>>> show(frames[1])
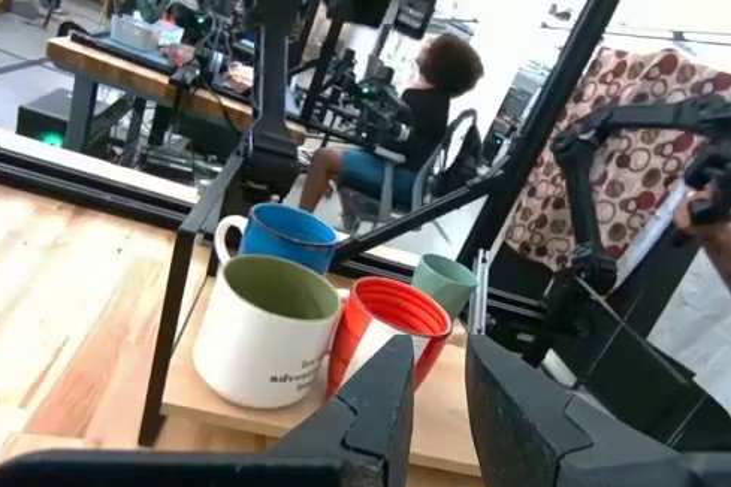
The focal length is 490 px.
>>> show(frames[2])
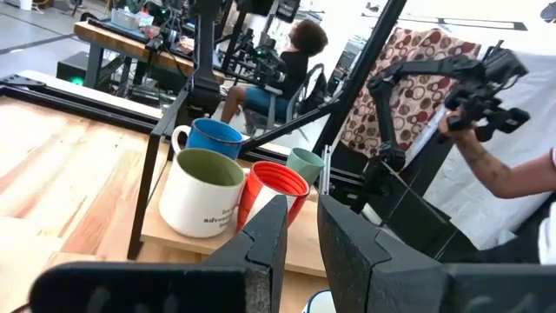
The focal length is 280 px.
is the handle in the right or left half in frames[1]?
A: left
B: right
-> A: left
